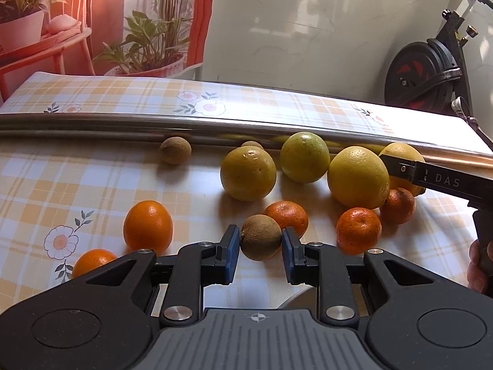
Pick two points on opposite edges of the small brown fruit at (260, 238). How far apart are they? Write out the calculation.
Physical span ~ 2.6 cm
Endpoints: (260, 214), (260, 260)
Apparent span = 260 - 214 = 46 px
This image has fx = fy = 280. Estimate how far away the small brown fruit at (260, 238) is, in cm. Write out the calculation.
Distance from the camera = focal length * physical span / apparent span = 280 * 2.6 / 46 = 15.8 cm
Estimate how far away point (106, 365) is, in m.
0.04
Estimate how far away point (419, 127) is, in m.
0.43
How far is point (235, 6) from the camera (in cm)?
110.6
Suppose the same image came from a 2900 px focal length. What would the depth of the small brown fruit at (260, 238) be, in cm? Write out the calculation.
Distance from the camera = focal length * physical span / apparent span = 2900 * 2.6 / 46 = 163.9 cm
